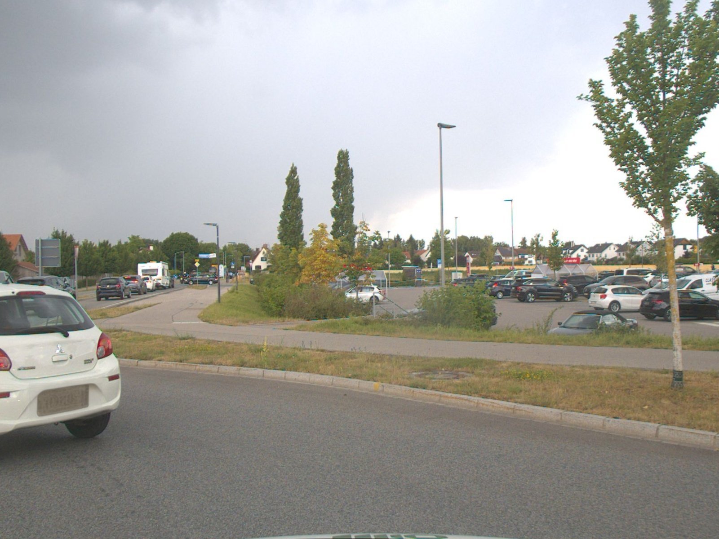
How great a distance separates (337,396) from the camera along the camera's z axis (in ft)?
31.5

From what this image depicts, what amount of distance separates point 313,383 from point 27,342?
5.53m

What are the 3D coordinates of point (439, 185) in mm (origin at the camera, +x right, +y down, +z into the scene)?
(3306, -3314, 29908)

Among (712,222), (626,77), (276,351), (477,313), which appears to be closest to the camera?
(626,77)

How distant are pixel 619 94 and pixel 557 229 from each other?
4976cm

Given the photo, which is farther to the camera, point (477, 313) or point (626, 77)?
point (477, 313)

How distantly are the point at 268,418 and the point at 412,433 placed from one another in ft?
5.75

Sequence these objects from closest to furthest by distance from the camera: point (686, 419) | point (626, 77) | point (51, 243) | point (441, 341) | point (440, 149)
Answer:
point (686, 419) → point (626, 77) → point (441, 341) → point (440, 149) → point (51, 243)

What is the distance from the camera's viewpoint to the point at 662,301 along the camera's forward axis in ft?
114

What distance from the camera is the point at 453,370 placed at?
1166 cm

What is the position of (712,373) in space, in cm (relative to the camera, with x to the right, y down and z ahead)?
(499, 139, 1031)

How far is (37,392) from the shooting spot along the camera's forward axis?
574 cm

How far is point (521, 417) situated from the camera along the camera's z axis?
26.2 feet

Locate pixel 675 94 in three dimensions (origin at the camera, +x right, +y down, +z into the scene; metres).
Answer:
(3.74, -1.98, 8.63)

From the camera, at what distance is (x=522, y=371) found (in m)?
10.7

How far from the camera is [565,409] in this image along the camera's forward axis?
7.93 m

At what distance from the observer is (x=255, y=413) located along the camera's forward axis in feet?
27.3

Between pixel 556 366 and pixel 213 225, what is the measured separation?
91.7ft

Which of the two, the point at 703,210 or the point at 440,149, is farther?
the point at 440,149

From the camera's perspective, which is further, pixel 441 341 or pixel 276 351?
pixel 441 341

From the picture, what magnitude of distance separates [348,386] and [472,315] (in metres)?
11.2

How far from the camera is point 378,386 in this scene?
1005cm

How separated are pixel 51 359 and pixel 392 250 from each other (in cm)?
2481
